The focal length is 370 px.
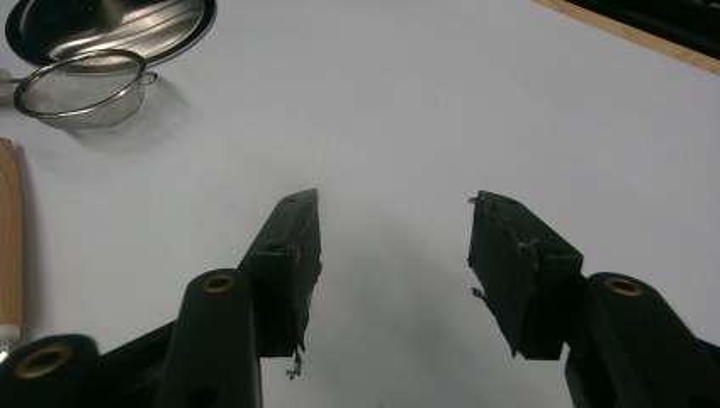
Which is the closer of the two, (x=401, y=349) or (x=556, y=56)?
(x=401, y=349)

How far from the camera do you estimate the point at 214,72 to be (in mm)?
261

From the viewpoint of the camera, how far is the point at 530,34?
12.18 inches

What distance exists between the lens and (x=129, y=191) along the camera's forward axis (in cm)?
20.7

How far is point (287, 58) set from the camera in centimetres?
27.4

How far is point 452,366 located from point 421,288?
0.127ft

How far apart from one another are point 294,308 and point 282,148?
0.167m

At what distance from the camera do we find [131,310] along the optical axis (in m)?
0.173

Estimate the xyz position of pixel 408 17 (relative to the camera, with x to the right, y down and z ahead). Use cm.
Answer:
(4.1, -15.7, 31.1)

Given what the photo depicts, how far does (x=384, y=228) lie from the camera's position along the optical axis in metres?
0.205

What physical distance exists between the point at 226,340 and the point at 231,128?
0.201 metres

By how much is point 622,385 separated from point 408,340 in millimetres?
130

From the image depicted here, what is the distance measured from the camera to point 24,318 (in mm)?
169

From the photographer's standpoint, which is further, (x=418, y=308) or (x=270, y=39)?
(x=270, y=39)

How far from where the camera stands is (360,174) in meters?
0.223

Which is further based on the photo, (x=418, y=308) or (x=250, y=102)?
(x=250, y=102)

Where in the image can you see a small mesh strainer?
(80,84)

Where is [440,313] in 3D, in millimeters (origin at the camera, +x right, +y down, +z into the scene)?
(40, 54, 182)
